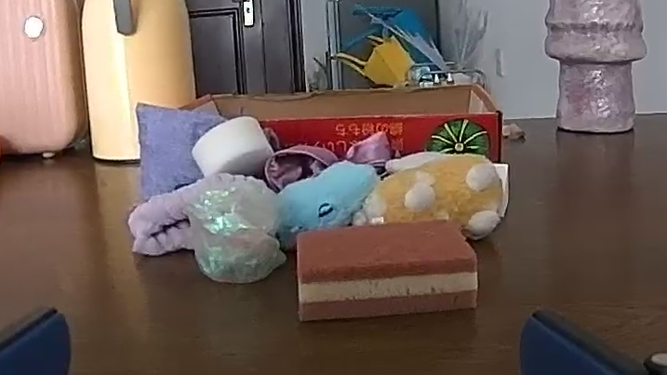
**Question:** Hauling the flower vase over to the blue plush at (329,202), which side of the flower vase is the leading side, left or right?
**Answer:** left

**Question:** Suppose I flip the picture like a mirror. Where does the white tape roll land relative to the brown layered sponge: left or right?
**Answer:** right

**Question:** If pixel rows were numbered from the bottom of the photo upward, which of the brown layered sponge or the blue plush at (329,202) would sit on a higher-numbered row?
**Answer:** the blue plush

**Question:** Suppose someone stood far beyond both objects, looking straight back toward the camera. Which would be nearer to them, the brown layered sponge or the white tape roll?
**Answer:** the white tape roll

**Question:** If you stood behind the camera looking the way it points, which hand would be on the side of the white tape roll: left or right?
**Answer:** left

